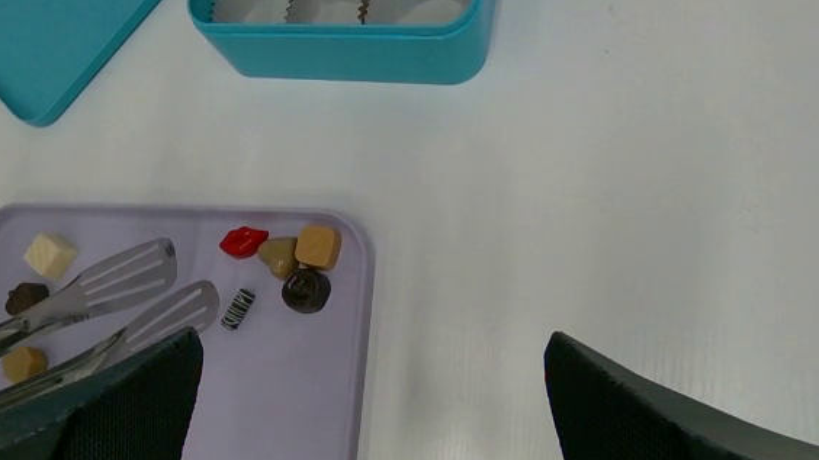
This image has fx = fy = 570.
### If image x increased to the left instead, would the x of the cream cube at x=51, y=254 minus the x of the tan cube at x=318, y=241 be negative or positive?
positive

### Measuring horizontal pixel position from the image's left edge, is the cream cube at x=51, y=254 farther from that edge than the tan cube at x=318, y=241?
no

